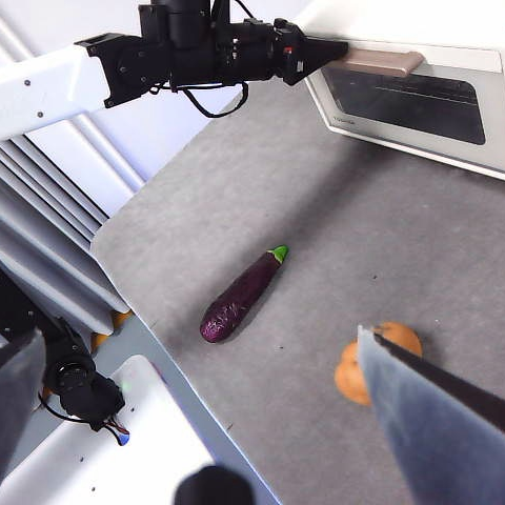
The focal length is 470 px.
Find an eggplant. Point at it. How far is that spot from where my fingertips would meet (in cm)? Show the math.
Where the fingertips would meet: pixel (206, 342), depth: about 13.4 cm
Eggplant: pixel (241, 296), depth: about 62.2 cm
Ahead = object depth - fingertip depth = 62.2 - 13.4 = 48.8 cm
Right of the fingertips: about 4.5 cm
Down from the fingertips: about 3.4 cm
Total distance = sqrt(ahead^2 + right^2 + down^2) = sqrt(48.8^2 + 4.5^2 + 3.4^2) = 49.1 cm
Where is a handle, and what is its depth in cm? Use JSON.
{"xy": [380, 63], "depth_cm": 49.4}
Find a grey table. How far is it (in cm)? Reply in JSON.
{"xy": [305, 200], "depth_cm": 70.6}
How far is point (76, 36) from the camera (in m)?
1.31
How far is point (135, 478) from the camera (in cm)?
57.7
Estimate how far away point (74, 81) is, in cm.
42.4
